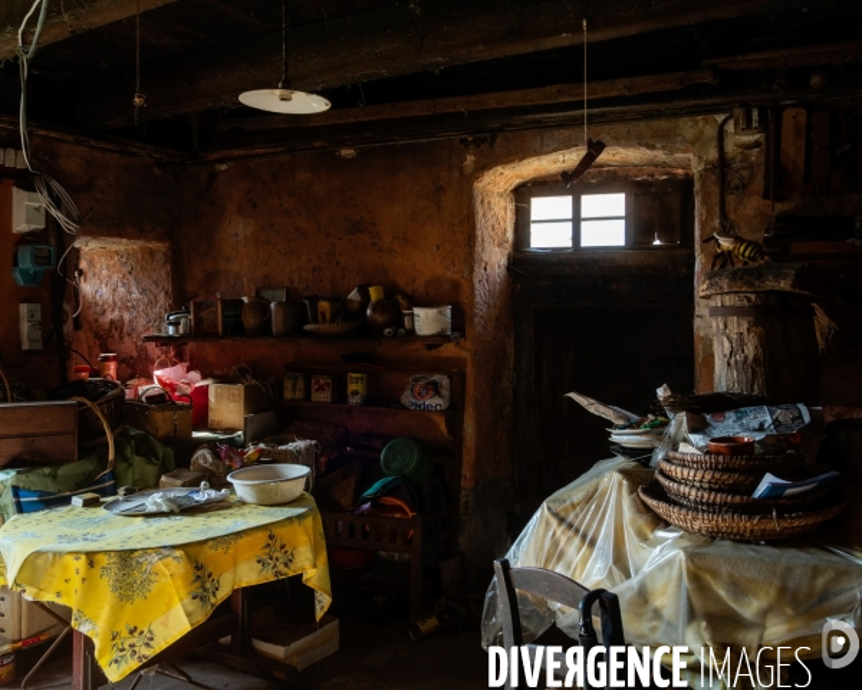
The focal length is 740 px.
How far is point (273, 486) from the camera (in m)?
3.205
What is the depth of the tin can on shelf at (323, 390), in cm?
506.6
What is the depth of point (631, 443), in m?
3.150
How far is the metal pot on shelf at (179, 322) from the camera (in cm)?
531.6
